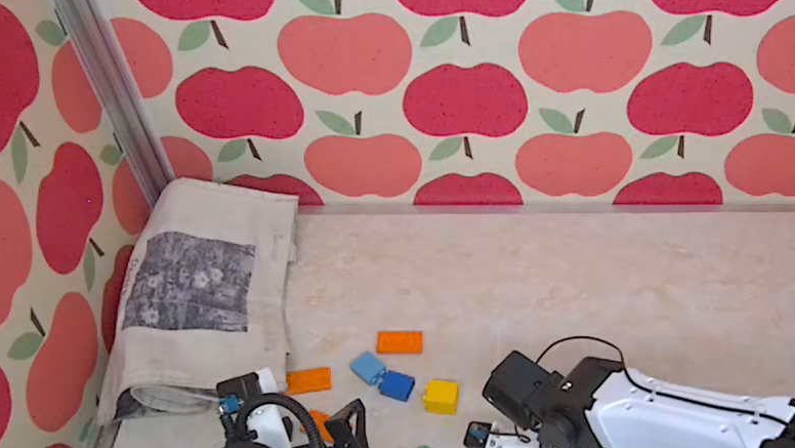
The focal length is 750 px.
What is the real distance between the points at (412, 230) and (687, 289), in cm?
44.6
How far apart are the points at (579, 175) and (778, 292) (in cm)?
36.0
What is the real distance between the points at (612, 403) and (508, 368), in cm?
14.7
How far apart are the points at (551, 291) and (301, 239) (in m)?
0.410
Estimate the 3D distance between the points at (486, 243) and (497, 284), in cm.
8.7
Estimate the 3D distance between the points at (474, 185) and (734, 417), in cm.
76.0
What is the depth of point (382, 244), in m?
1.203
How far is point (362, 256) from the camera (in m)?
1.189
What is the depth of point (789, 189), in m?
1.249
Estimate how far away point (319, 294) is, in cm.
113.4
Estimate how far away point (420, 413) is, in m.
1.000
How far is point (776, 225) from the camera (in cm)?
122.8
